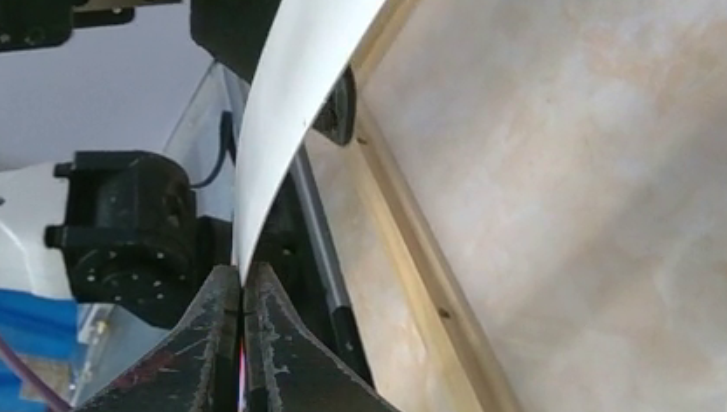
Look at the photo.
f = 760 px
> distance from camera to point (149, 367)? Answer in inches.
Around 3.7 inches.
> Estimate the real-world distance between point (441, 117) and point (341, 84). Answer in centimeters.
Around 26.7 centimeters.
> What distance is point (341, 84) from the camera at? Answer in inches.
Around 5.8 inches.
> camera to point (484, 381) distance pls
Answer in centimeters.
Around 32.8 centimeters.
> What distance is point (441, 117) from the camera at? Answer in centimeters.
Around 40.9 centimeters.
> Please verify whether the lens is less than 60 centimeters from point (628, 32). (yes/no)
Yes.
